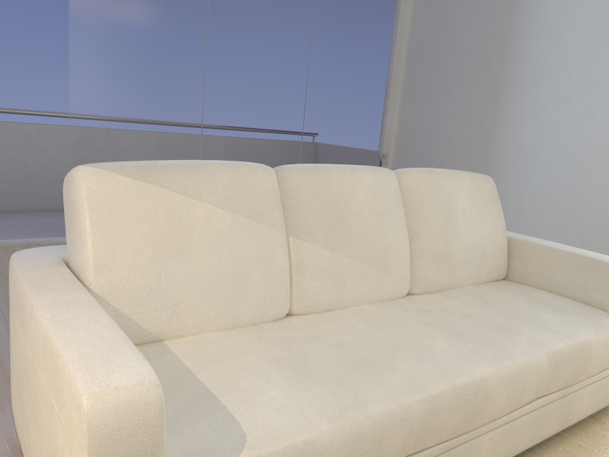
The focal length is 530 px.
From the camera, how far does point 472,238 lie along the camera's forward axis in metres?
2.25

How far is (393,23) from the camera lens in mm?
5155

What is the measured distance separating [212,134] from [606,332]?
3.20 metres

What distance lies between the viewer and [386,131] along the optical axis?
17.6 feet

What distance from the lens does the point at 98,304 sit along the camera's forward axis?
3.76 ft

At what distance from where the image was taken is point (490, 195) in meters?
2.40

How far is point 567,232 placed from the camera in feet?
13.3

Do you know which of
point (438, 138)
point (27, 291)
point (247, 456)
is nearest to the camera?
point (247, 456)

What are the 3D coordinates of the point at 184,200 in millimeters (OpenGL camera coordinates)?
(-340, 80, -1497)

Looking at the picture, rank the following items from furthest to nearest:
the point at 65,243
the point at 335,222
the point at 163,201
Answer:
the point at 65,243 > the point at 335,222 > the point at 163,201

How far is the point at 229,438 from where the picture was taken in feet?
3.42

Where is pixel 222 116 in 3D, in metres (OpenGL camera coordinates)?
(-0.67, 0.91, -4.28)

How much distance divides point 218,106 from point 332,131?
3.98 feet

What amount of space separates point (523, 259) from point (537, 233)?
80.6 inches

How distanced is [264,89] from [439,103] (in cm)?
168

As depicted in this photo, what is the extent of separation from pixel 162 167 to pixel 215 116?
9.40 feet

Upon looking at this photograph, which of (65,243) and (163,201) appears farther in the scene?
(65,243)

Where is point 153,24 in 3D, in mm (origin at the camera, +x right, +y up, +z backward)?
(-1088, 1474, -3805)

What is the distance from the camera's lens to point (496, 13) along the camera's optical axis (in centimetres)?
445

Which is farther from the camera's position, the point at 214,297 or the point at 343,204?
the point at 343,204

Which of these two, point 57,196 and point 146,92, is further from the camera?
point 57,196

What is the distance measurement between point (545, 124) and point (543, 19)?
2.66ft

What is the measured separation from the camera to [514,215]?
4.40 meters
